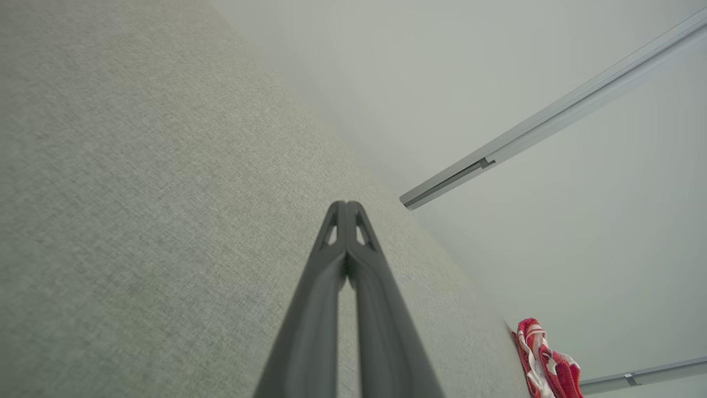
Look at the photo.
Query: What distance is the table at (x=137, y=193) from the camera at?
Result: 16.6 cm
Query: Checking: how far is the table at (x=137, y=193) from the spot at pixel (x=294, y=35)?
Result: 59.7 cm
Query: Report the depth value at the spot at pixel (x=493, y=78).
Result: 59.2 cm
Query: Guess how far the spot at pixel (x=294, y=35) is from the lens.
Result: 63.2 cm
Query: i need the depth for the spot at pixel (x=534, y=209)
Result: 73.3 cm
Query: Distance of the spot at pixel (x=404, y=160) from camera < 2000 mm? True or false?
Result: true
